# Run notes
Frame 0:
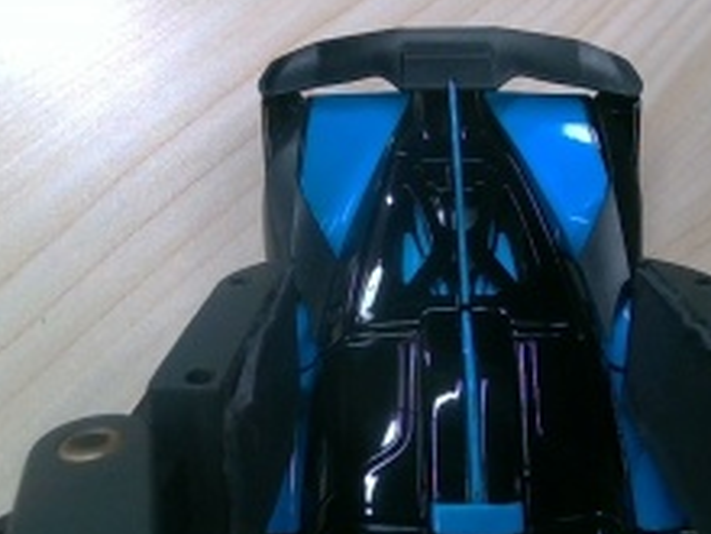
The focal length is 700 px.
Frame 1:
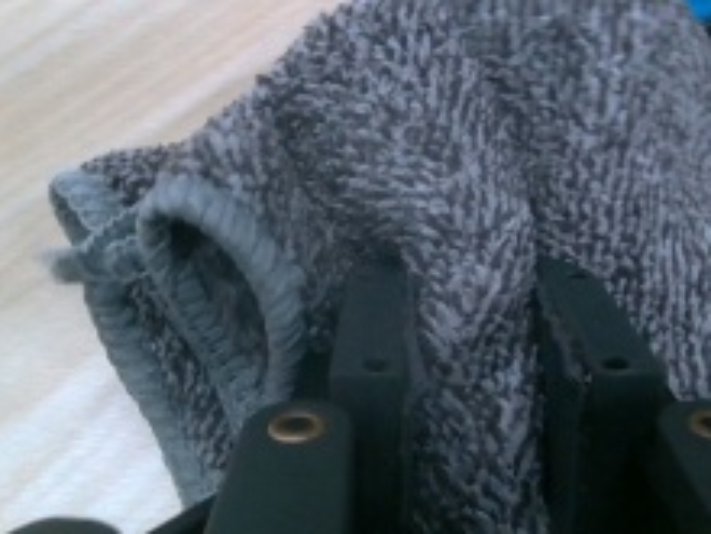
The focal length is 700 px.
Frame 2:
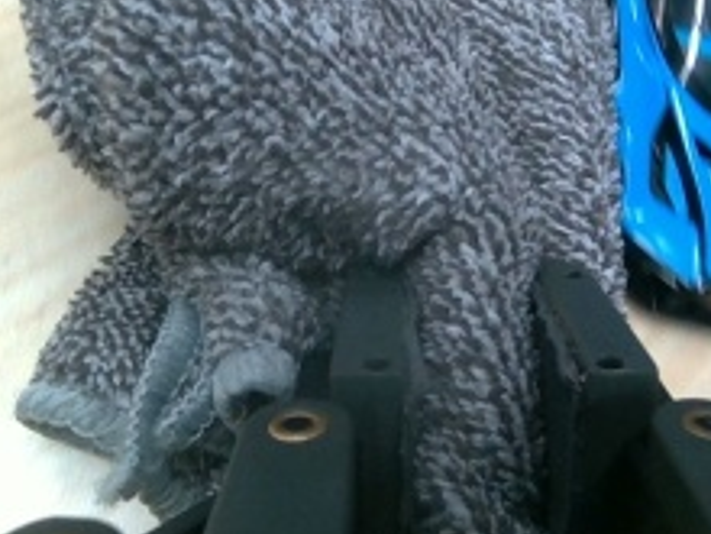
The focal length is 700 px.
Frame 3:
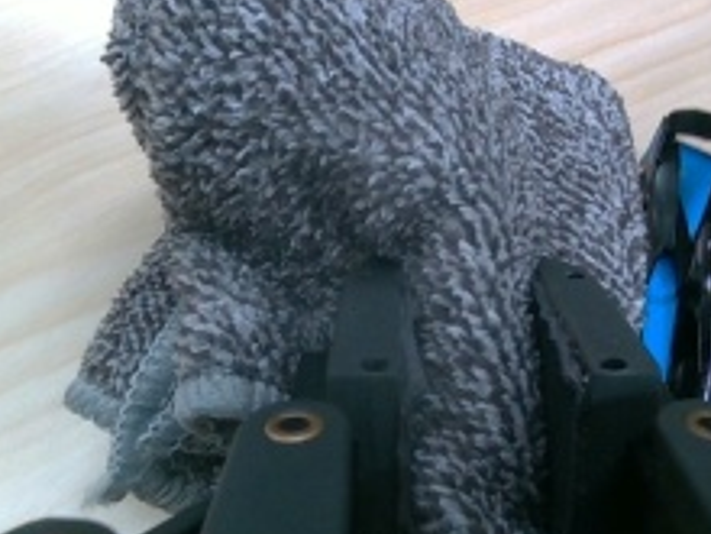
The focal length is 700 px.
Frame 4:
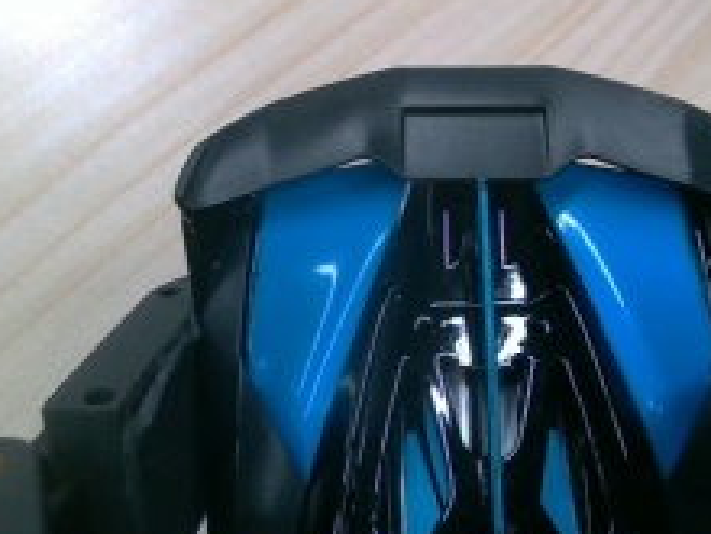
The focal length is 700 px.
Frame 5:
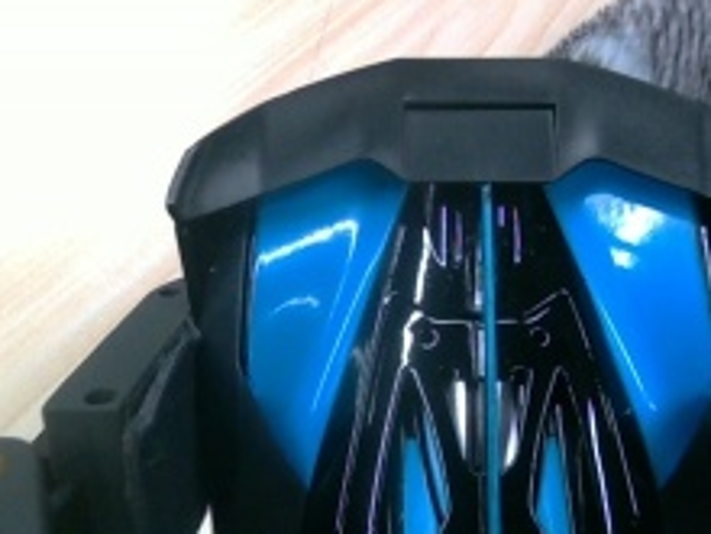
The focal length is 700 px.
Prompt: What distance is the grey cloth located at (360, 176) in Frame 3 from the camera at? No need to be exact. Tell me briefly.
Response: Its depth is about 8 centimetres.

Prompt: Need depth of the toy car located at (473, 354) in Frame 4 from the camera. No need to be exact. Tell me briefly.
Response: Its depth is about 8 centimetres.

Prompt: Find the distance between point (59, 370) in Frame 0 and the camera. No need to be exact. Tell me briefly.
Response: Roughly 14 centimetres.

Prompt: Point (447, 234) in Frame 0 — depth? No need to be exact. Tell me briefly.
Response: It's about 10 centimetres away.

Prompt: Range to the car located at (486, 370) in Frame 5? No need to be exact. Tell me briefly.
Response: 8 centimetres or so.

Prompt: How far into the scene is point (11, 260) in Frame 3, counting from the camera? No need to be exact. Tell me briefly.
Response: It's roughly 17 centimetres from the lens.

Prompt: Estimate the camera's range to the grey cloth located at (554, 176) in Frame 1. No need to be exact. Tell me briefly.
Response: I'd estimate 9 centimetres.

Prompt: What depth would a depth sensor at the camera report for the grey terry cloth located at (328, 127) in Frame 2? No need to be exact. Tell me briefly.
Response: Close to 8 centimetres.

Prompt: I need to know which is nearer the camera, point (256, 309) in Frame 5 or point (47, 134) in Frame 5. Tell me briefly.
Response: Point (256, 309) in Frame 5 is nearer.

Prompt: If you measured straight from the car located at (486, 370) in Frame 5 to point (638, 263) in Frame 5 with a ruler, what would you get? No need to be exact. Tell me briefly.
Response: Somewhere around 2 centimetres.

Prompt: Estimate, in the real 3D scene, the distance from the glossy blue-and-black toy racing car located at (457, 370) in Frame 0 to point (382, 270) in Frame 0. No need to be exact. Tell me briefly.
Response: About 2 centimetres.

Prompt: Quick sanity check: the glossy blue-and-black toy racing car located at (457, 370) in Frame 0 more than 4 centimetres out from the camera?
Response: Yes.

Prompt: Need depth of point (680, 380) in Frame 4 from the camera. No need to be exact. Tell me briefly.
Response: 7 centimetres, roughly.

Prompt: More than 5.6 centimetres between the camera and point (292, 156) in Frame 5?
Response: Yes.

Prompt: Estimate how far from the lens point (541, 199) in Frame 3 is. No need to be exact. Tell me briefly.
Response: It's roughly 9 centimetres from the lens.

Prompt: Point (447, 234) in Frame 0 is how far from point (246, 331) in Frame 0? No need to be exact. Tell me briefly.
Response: Best guess: 3 centimetres.

